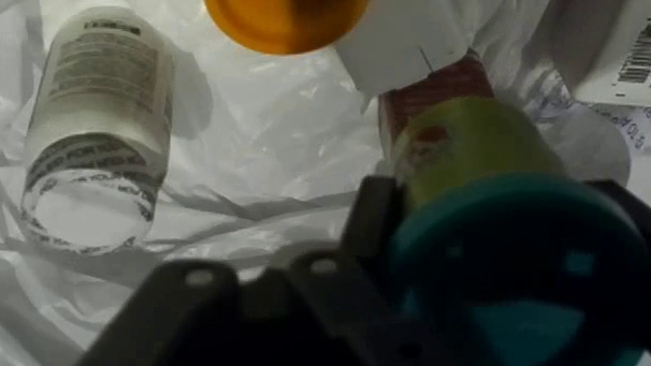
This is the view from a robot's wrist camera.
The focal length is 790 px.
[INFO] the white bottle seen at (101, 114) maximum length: 8.9 centimeters.
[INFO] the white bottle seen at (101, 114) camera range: 24.7 centimeters.
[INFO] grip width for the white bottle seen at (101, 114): 4.4 centimeters.
